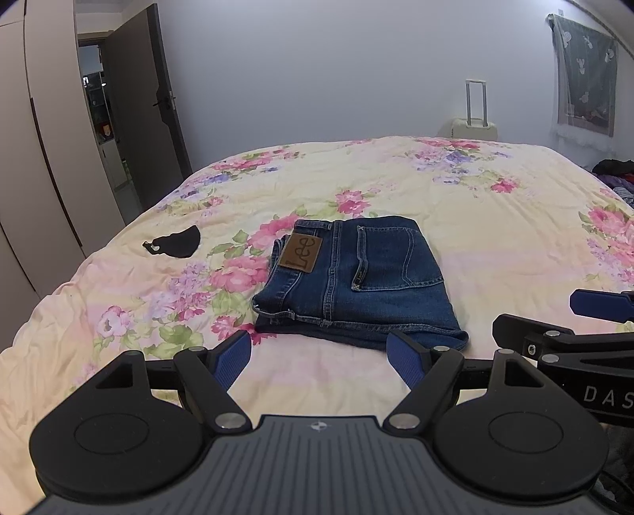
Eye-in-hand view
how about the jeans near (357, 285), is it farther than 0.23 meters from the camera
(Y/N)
Y
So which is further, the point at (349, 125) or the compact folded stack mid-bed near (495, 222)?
Probably the point at (349, 125).
